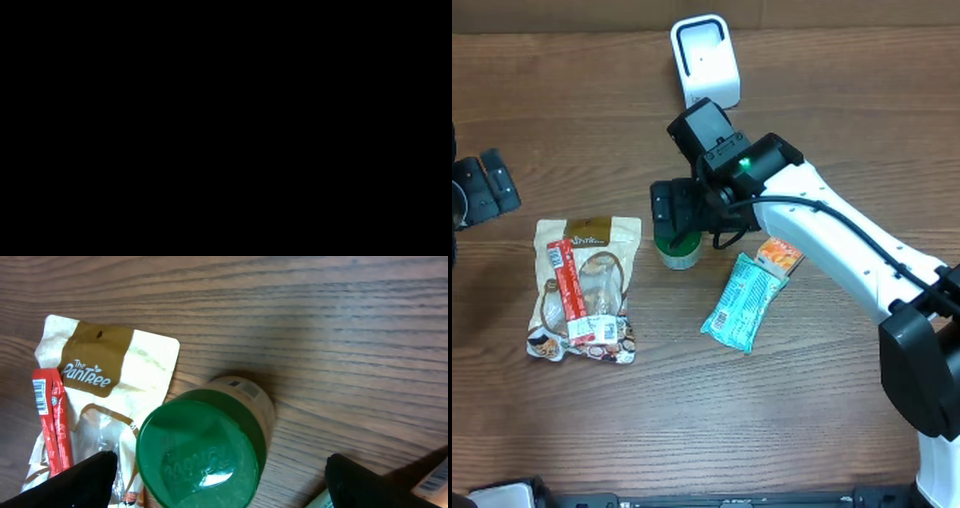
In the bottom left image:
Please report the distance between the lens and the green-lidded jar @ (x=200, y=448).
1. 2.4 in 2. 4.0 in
2
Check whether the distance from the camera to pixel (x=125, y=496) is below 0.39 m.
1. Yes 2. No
1
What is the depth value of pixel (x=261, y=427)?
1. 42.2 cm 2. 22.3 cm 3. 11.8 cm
3
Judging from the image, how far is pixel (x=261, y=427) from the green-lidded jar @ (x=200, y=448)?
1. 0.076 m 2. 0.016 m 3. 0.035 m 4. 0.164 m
3
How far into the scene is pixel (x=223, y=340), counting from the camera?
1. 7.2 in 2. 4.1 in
1
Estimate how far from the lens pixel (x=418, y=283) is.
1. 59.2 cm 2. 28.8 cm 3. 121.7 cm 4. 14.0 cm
4
